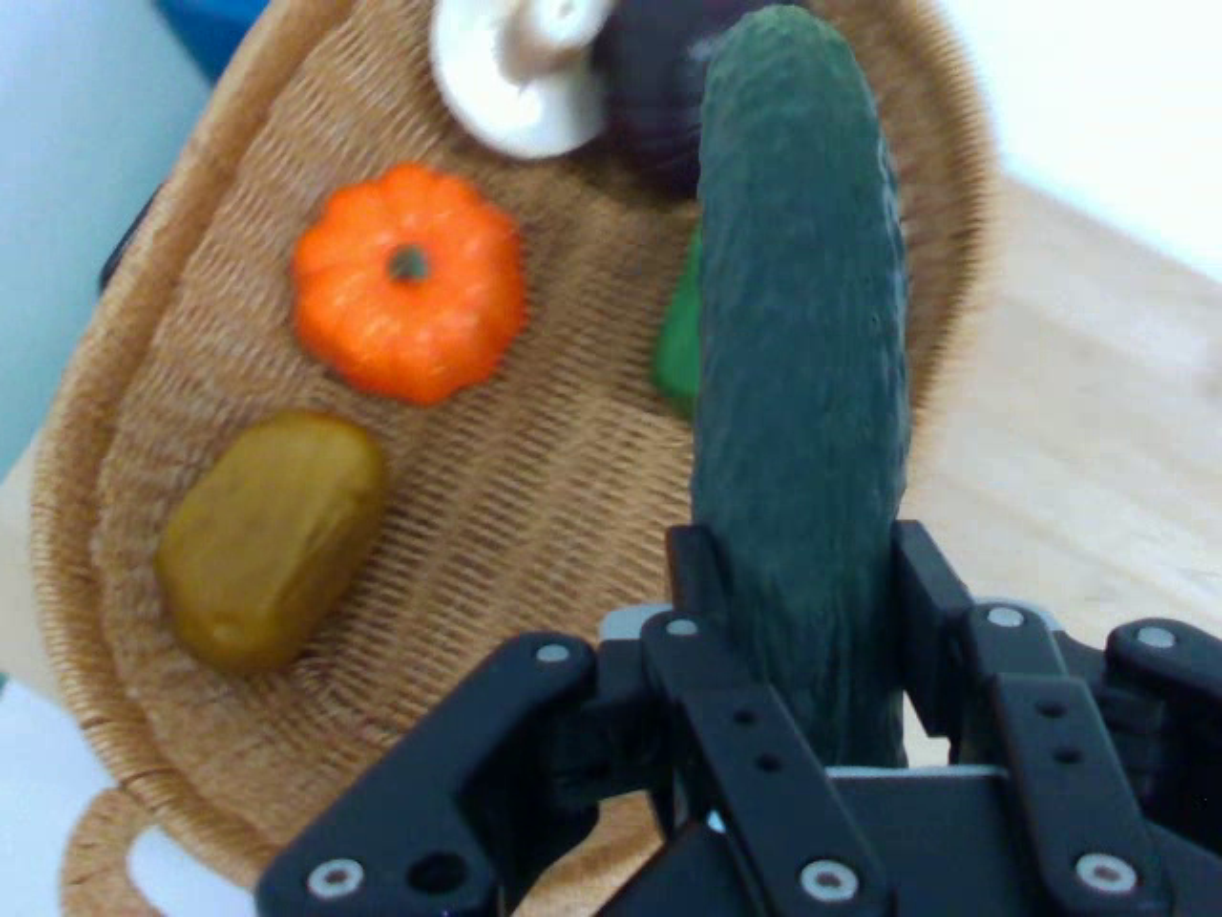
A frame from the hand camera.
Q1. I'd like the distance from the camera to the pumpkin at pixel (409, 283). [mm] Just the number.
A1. 387

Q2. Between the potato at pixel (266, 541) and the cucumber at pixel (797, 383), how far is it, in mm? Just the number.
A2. 258

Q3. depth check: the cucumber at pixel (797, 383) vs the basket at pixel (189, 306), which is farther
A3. basket

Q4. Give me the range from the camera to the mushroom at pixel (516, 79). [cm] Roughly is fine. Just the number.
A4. 42

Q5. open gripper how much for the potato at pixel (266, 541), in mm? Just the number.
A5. 62

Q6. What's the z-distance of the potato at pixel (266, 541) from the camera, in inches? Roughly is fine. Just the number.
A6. 15

